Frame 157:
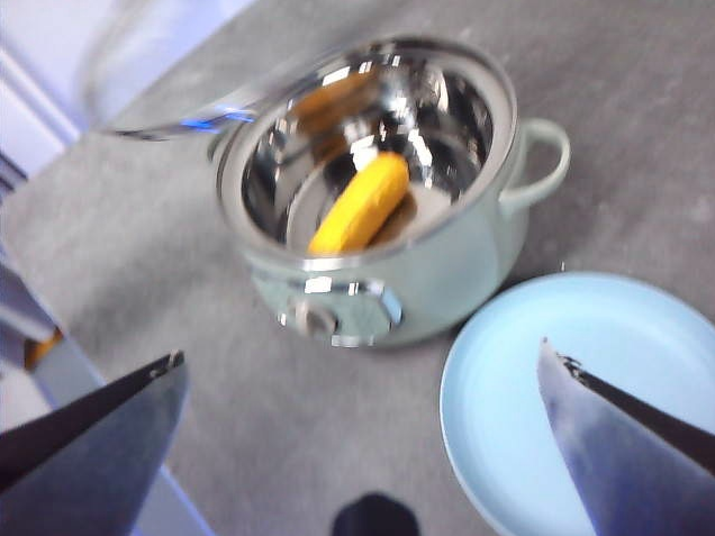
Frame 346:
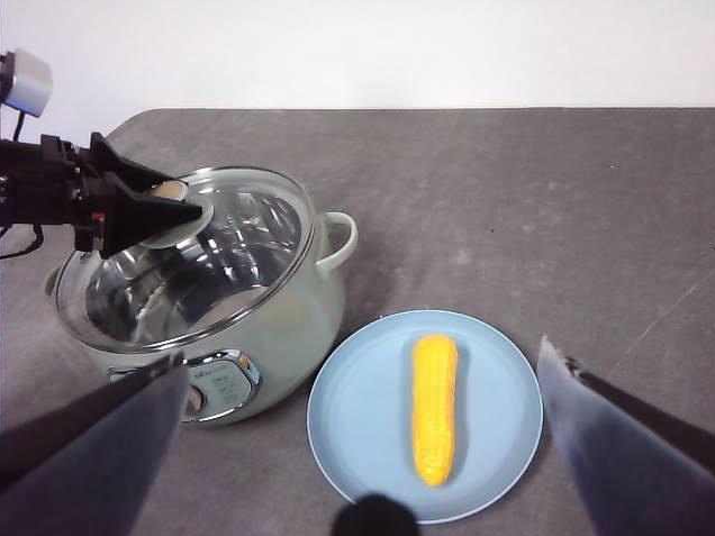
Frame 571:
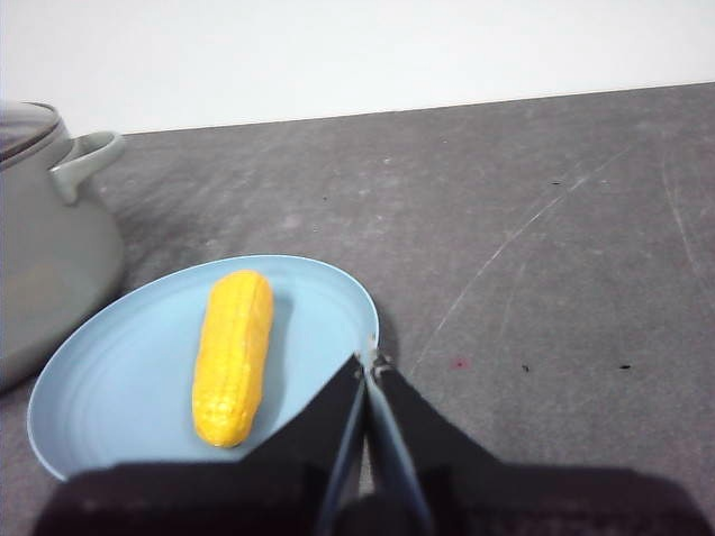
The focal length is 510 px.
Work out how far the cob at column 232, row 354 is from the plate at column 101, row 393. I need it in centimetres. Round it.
10 cm
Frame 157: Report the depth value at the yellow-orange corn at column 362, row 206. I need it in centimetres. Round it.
41 cm
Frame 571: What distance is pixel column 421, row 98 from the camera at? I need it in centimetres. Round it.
73 cm
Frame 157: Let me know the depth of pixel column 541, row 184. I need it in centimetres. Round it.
33 cm
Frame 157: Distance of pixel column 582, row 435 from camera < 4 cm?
no
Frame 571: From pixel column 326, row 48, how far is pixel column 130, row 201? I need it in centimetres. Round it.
34 cm
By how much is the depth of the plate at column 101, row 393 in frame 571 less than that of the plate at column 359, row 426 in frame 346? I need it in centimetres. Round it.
14 cm
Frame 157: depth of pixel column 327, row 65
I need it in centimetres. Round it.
44 cm
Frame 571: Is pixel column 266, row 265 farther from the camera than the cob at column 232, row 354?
yes
